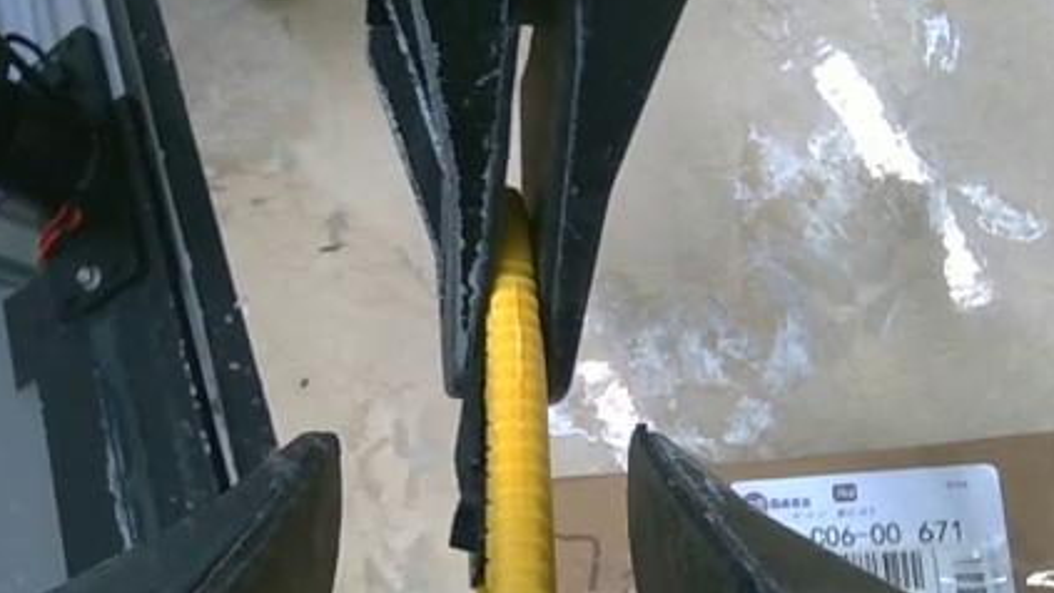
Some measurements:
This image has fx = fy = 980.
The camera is 14.8 inches above the floor.
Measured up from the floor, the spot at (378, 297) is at 0.0 inches.
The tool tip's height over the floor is 9.6 inches.
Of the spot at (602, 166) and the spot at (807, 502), the spot at (807, 502) is lower.
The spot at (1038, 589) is 2.8 inches above the floor.
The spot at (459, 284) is 9.5 inches above the floor.
